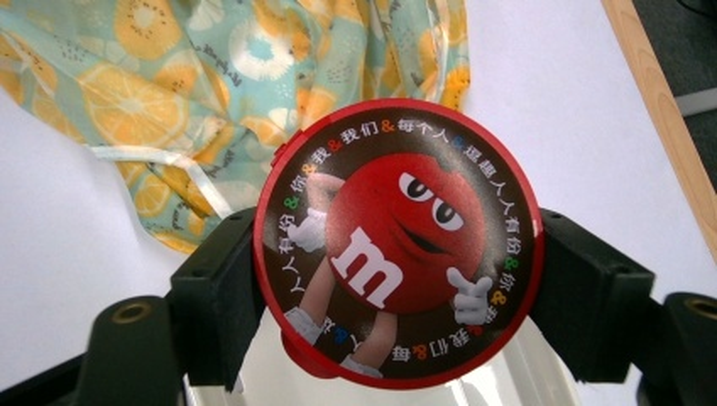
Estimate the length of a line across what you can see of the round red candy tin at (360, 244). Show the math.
Actual span ≈ 6.4 cm
Edges: (254, 244), (541, 244)
Span in pixels = 541 − 254 = 287 px
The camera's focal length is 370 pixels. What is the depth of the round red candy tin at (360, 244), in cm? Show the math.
Depth = focal length × actual span ÷ span in pixels = 370 × 6.4 ÷ 287 = 8.3 cm
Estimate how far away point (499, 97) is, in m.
0.29
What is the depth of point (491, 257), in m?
0.08
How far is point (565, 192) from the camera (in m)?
0.29
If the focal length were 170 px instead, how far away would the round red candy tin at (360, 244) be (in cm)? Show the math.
Depth = focal length × actual span ÷ span in pixels = 170 × 6.4 ÷ 287 = 3.8 cm
